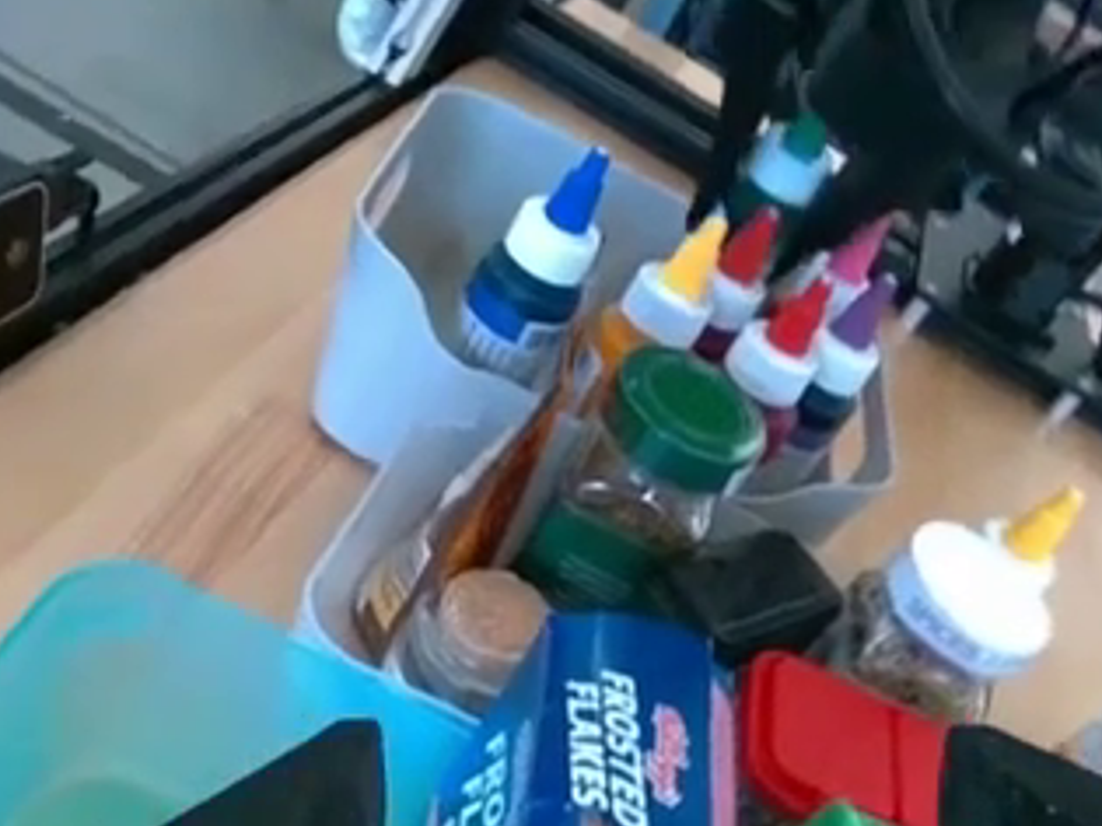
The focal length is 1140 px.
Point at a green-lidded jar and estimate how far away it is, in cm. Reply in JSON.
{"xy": [680, 435], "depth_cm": 29.1}
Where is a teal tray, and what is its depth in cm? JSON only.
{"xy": [141, 691], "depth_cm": 26.0}
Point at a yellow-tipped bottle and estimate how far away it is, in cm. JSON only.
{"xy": [655, 320], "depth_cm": 35.5}
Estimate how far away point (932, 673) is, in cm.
30.1
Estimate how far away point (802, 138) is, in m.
0.373
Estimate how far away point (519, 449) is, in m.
0.295
